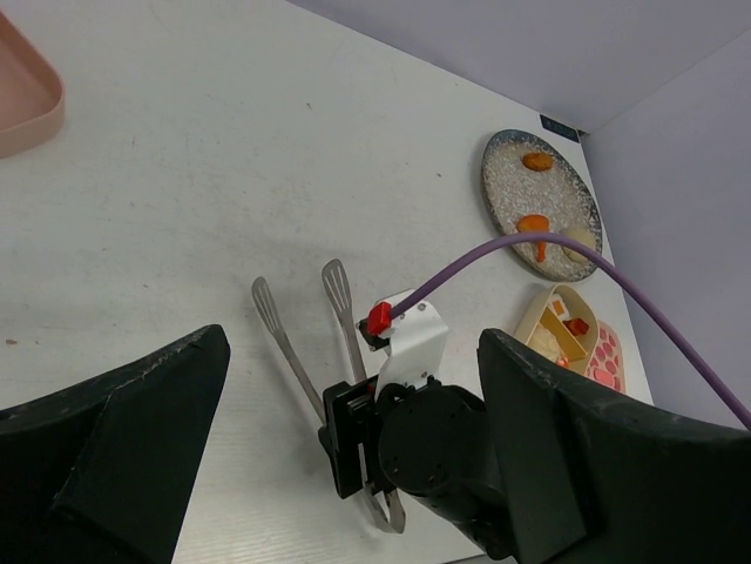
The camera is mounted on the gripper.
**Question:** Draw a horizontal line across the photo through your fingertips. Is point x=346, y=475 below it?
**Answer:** yes

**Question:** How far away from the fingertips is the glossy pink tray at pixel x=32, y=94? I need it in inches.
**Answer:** 17.3

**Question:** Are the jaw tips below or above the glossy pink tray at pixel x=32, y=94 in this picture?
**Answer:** below

